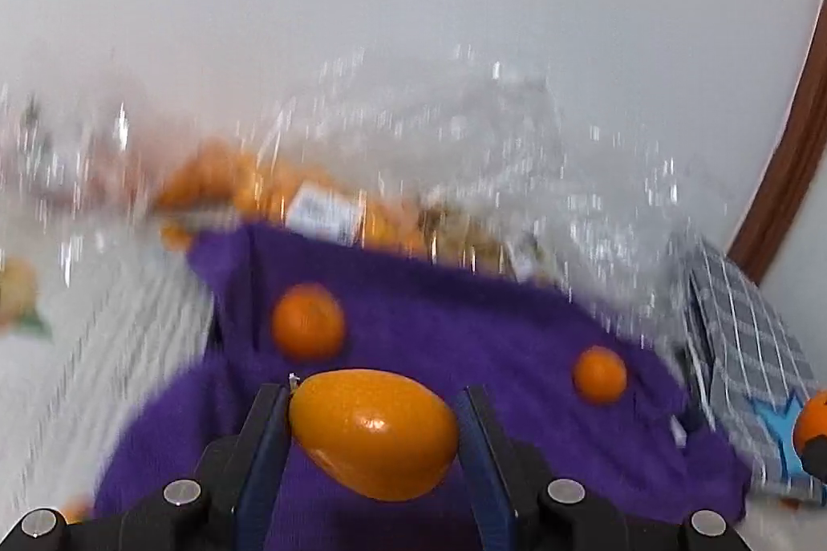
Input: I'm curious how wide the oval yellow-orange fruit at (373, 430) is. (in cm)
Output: 4.1 cm
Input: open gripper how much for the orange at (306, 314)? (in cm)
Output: 4.1 cm
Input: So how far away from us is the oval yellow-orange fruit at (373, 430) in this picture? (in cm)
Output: 10.7 cm
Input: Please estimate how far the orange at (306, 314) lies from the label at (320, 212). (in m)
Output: 0.148 m
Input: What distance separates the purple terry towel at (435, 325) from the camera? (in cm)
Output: 35.2 cm
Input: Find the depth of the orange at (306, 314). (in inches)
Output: 10.6 in
